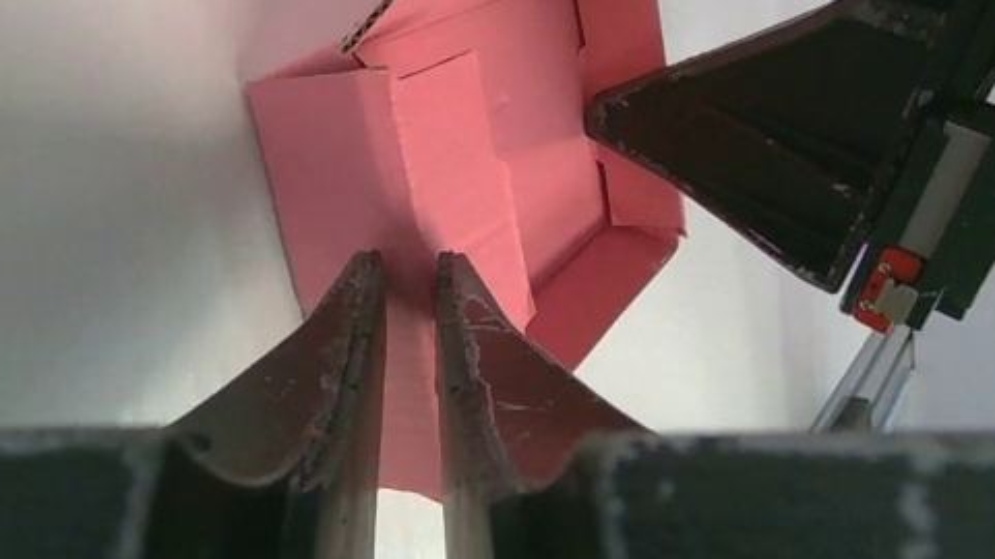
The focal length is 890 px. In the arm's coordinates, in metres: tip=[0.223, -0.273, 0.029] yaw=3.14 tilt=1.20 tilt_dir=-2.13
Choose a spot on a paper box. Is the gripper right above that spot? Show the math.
Paper box: at (429, 152)
Spot straight below the gripper: (300, 264)
Error right in the picture ≈ -0.003 m
Error up in the picture ≈ 0.019 m
Picture right, in the arm's axes = (cos(yaw), sin(yaw)) = (cos(3.14), sin(3.14)) = (-1.000, 0.002)
Picture up, in the arm's axes = (-sin(yaw), cos(yaw)) = (-0.002, -1.000)
Move = error right × picture right + error up × picture up = -0.003 × (-1.000, 0.002) + 0.019 × (-0.002, -1.000) = (0.003, -0.019) m
New position = tip + move = (0.223, -0.273) + (0.003, -0.019) = (0.226, -0.292) m
Length of the move = √(0.003² + (-0.019)²) = 0.019 m
Lined up (within 0.02 m)? 0.019 < 0.02, so yes
